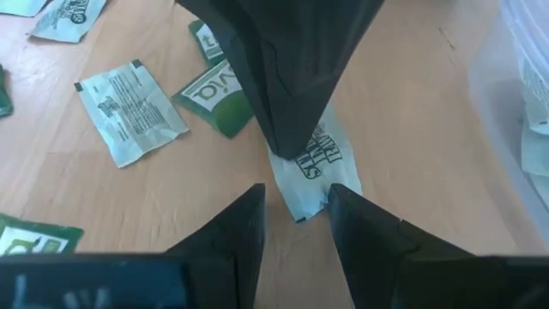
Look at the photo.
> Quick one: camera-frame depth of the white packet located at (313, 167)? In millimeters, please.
114
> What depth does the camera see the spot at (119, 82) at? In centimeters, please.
14.4
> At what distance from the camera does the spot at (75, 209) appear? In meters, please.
0.109
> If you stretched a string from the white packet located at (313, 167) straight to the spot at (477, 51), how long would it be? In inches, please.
4.9
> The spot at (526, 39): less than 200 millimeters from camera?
yes
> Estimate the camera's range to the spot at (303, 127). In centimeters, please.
10.4
